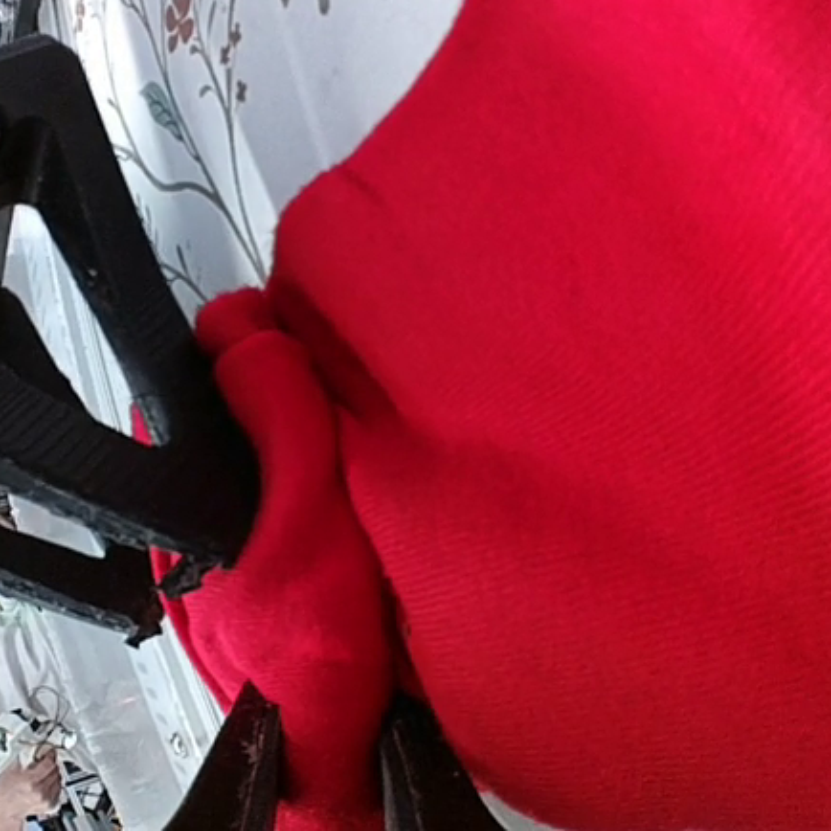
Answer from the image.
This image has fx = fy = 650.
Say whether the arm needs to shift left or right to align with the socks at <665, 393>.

Looks like right.

